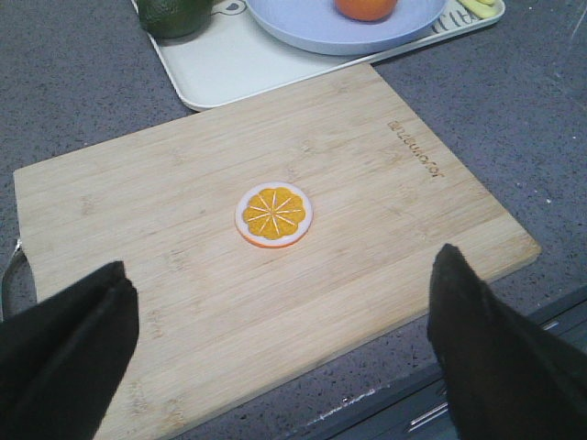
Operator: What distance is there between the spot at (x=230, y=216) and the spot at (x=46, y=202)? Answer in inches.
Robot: 5.6
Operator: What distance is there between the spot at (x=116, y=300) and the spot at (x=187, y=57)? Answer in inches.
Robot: 16.9
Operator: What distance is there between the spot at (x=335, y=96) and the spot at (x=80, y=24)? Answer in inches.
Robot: 12.6
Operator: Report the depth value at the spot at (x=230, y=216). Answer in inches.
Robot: 13.2
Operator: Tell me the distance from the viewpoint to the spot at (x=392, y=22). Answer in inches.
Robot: 20.0
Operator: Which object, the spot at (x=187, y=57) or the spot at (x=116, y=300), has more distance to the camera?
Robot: spot at (x=187, y=57)
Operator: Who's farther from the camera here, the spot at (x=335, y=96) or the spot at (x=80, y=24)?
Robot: spot at (x=80, y=24)
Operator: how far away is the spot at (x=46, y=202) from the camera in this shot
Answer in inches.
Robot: 13.6
